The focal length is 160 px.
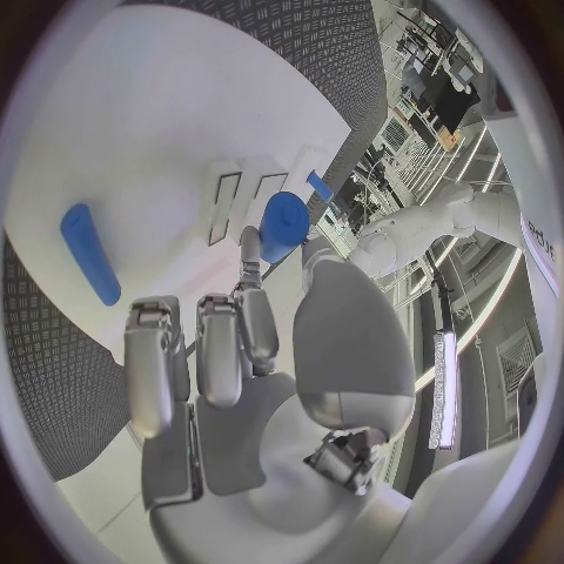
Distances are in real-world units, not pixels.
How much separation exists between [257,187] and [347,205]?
1.860 meters

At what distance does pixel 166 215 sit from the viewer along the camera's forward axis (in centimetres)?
8.3

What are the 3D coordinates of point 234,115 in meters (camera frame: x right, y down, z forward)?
(-0.025, -0.079, 0.072)

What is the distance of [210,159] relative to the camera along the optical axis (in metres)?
0.083

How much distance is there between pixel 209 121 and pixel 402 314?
2916mm

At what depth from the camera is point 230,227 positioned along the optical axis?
13.8 cm

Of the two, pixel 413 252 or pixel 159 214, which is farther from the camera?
pixel 413 252

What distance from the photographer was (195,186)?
0.088 metres

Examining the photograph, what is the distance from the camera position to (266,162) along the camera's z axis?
0.126 metres

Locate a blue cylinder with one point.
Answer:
[91,253]

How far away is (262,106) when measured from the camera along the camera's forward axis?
3.17 inches

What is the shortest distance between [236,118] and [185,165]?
0.126ft

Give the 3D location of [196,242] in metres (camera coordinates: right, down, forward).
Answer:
(-0.071, -0.027, 0.128)

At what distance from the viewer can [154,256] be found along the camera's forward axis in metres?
0.095

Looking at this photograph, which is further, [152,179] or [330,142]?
[330,142]

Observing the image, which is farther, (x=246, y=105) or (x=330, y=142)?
(x=330, y=142)

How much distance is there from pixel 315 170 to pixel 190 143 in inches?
8.27

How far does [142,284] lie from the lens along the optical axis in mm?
100
